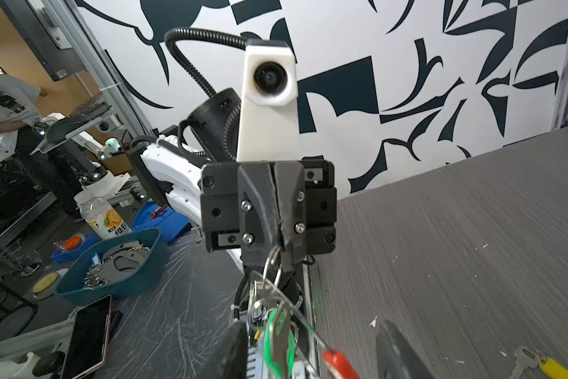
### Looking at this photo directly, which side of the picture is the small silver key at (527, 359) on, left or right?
Right

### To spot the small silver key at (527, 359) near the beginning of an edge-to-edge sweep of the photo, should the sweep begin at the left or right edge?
Right

